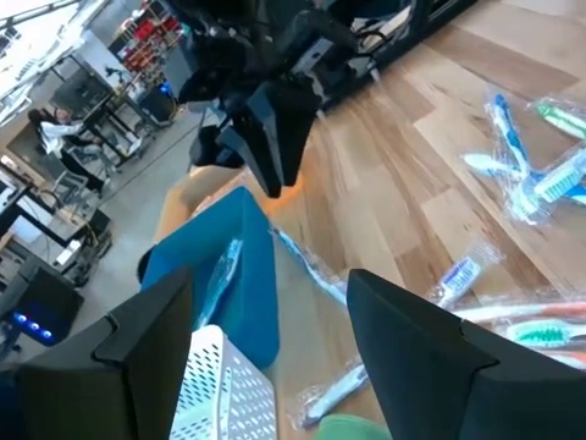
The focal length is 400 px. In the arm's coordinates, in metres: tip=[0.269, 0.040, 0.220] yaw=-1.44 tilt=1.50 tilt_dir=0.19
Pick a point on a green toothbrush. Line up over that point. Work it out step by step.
Green toothbrush: at (558, 116)
Going straight down, the gripper lands: below the picture
Error right in the picture ≈ 0.208 m
Error up in the picture ≈ 0.264 m
Picture right, in the arm's axes = (cos(yaw), sin(yaw)) = (cos(-1.44), sin(-1.44)) = (0.130, -0.991)
Picture up, in the arm's axes = (-sin(yaw), cos(yaw)) = (0.991, 0.130)
Move = error right × picture right + error up × picture up = 0.208 × (0.130, -0.991) + 0.264 × (0.991, 0.130) = (0.289, -0.172) m
Goal = tip + move = (0.269, 0.040) + (0.289, -0.172) = (0.558, -0.132) m
Distance to move = √(0.289² + (-0.172)²) = 0.336 m
Lined up before the move (within 0.02 m)? 0.336 ≥ 0.02, so no
